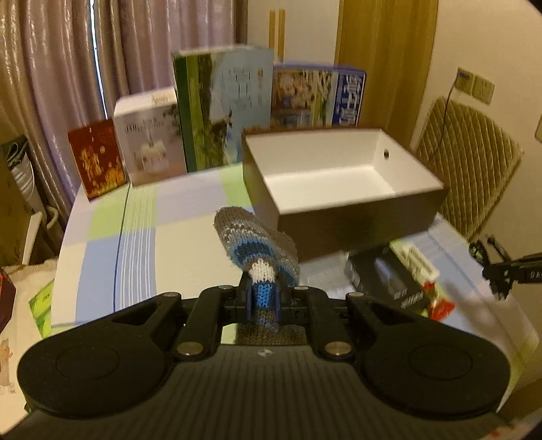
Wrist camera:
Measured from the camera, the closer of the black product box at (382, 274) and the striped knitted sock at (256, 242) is the striped knitted sock.
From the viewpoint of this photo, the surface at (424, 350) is 2.0 inches away.
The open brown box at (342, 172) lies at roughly 23.0 inches from the camera.
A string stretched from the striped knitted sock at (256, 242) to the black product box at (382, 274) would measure 10.2 inches.
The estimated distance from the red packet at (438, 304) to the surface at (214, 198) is 17.8 inches.
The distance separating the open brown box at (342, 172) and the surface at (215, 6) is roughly 46.7 inches.
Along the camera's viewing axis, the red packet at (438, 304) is 11.7 inches out.
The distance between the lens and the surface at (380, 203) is 13.2 inches.
